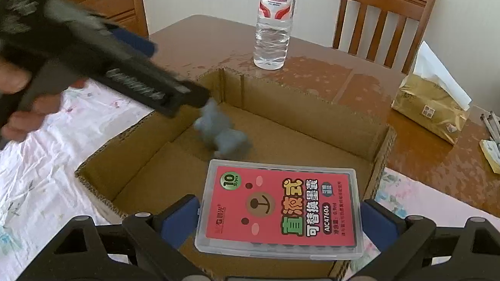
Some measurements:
**The length of the red label seen at column 280, row 209 is what? (in inches) Roughly is fine.**
At its longest, the red label seen at column 280, row 209 measures roughly 3 inches.

**Tell me which of the red label seen at column 280, row 209 and the pale floral cloth seen at column 42, row 163 is more distant from the lens.**
Ranking the red label seen at column 280, row 209 and the pale floral cloth seen at column 42, row 163 by depth, the farther comes out as the pale floral cloth.

**Give me the depth of the shallow cardboard box seen at column 366, row 125. (in inches) Roughly is fine.**
The distance from the camera to the shallow cardboard box seen at column 366, row 125 is 13 inches.

